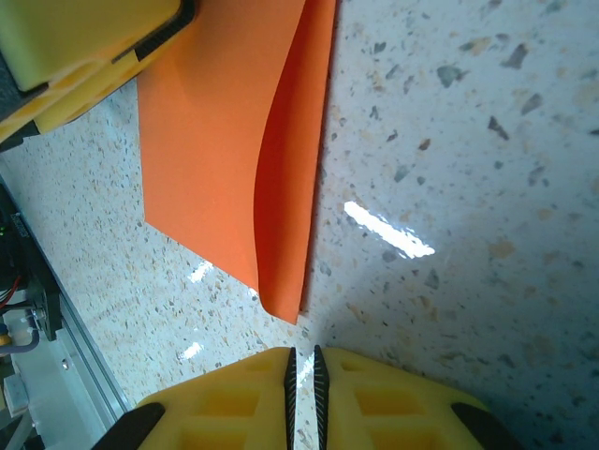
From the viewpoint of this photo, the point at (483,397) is 6.7 cm away.
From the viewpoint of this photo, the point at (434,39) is 6.0 cm away.
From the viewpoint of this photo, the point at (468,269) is 6.4 cm away.
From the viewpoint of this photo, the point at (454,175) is 6.3 cm away.
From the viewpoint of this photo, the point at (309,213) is 8.7 cm away.
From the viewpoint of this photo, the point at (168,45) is 10.9 cm away.
